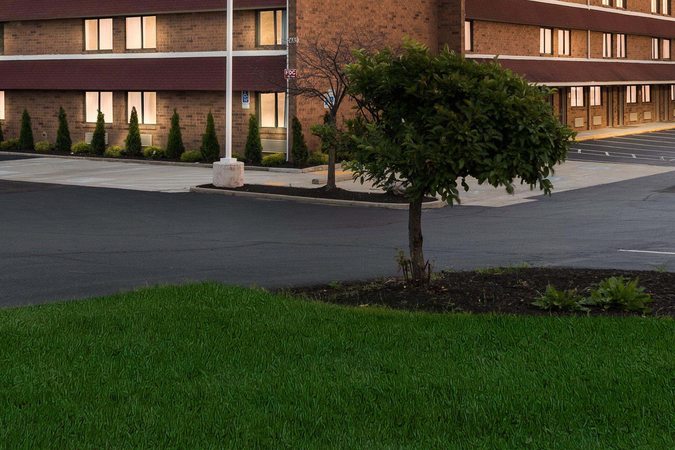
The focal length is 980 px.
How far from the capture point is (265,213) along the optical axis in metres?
22.6

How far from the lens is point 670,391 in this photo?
680 cm

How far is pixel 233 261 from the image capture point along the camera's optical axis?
14534mm

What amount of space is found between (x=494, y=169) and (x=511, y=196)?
15.0 meters

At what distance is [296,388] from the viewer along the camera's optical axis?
7.02m

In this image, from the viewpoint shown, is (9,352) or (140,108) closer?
(9,352)

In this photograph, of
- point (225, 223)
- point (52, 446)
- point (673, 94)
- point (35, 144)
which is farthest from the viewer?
point (673, 94)

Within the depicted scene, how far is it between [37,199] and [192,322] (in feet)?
55.9

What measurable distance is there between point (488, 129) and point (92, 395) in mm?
5377

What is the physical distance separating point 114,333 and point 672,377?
15.0ft

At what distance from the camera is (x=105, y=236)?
57.7ft

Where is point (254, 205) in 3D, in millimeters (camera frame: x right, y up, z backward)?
(-2028, 506, -24339)

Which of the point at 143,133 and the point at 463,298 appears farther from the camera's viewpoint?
the point at 143,133

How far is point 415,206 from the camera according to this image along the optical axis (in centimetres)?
1129

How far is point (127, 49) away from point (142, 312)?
31.1 m

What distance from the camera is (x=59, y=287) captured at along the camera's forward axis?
12088 mm

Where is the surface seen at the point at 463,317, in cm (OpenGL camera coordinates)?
(119, -86, -933)

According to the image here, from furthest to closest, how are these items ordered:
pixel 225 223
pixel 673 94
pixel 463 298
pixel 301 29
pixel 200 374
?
1. pixel 673 94
2. pixel 301 29
3. pixel 225 223
4. pixel 463 298
5. pixel 200 374

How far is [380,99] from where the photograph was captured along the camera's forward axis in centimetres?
1130

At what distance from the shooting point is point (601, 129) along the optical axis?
55.1 m

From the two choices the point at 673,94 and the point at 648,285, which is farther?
the point at 673,94

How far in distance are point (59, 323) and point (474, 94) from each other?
16.1 feet

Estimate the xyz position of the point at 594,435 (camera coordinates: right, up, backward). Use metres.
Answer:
(1.56, -1.27, -6.06)
